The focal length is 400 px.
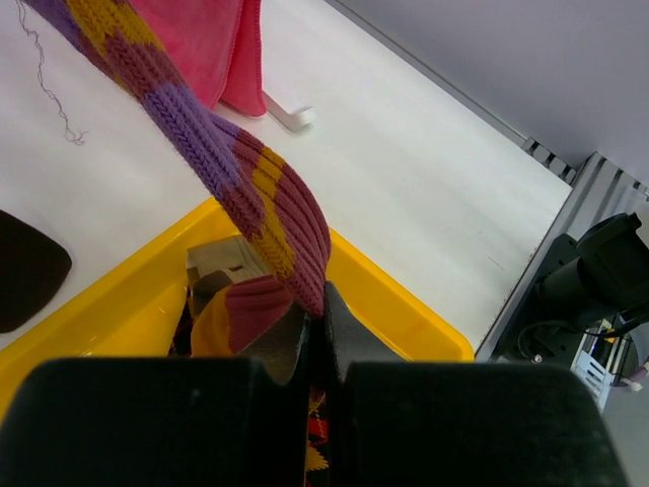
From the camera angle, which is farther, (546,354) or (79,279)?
(546,354)

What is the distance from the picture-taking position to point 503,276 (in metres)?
0.44

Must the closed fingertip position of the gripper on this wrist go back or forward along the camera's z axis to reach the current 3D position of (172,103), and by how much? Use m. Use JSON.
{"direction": "back", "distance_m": 0.074}

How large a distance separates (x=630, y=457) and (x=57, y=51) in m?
0.72

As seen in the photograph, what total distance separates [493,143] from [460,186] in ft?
0.37

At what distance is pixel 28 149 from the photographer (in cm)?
36.7

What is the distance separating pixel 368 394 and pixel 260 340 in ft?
0.21

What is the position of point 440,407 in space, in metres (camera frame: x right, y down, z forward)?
(0.009, 0.013, 0.032)

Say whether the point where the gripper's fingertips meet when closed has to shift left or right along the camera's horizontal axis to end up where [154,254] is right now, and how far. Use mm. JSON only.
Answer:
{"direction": "left", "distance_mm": 120}

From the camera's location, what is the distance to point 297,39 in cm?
55.7

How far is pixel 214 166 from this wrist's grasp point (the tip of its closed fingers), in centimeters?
7.7

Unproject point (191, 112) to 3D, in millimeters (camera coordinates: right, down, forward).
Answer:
(-26, -26, 78)

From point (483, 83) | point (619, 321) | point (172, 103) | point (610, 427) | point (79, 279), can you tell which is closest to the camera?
point (172, 103)

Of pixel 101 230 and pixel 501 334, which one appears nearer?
pixel 101 230

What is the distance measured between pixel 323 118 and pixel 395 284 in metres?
0.26

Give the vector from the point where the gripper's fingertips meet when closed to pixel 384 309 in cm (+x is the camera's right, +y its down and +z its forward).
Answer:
(5.4, 3.6, 19.0)

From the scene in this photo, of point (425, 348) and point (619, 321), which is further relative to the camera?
point (619, 321)

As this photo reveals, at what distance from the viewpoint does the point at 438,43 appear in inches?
25.69

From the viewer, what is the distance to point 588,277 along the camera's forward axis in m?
0.36

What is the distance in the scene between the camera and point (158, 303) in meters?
0.33

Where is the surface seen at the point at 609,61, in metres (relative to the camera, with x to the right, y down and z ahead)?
(0.382, -0.248, 0.529)

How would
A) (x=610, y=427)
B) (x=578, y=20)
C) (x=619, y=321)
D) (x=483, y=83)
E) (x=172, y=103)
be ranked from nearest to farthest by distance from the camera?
(x=172, y=103)
(x=610, y=427)
(x=619, y=321)
(x=578, y=20)
(x=483, y=83)

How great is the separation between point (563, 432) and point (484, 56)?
2.321ft

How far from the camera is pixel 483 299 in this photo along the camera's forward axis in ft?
1.36

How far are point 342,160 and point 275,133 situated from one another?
83 millimetres

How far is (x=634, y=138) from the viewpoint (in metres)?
0.56

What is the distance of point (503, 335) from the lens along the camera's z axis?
39.4 centimetres
